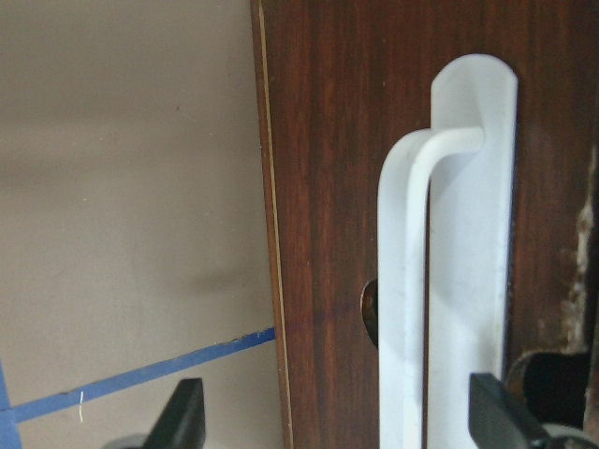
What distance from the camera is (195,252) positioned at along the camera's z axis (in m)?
0.26

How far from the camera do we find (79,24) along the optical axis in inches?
8.31

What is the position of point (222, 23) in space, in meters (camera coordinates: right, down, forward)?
(-0.047, -0.114, 0.249)

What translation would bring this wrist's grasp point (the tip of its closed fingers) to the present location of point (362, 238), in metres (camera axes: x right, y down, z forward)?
(0.016, -0.052, 0.045)

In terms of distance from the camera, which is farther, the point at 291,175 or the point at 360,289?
the point at 291,175

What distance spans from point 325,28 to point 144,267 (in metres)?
0.16

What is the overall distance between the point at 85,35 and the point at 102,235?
102 millimetres

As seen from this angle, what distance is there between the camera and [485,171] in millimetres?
135

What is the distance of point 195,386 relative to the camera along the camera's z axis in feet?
0.44

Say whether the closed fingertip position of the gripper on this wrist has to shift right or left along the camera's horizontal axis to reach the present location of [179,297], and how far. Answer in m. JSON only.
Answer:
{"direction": "left", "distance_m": 0.087}

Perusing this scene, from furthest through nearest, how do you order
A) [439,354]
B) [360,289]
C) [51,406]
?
[51,406], [360,289], [439,354]

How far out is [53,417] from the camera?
235mm

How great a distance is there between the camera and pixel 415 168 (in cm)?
12.3

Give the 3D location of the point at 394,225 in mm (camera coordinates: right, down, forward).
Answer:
(27, 1, 132)

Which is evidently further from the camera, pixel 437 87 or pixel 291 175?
pixel 291 175

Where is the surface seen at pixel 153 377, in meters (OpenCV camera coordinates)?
(-0.092, 0.095, 0.262)

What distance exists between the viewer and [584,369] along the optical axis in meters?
0.13

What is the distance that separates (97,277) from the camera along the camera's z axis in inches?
9.26

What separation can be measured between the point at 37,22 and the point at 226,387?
0.23 meters

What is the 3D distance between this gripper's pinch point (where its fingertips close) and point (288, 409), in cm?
16.6

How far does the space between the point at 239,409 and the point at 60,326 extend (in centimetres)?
13.2

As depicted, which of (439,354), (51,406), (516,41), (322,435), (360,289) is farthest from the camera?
(322,435)

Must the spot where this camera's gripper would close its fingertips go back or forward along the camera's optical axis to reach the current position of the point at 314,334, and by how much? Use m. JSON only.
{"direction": "forward", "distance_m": 0.098}

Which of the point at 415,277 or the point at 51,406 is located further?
the point at 51,406

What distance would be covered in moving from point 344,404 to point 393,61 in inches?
7.16

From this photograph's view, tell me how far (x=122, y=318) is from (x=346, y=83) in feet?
0.58

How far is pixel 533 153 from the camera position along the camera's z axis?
129mm
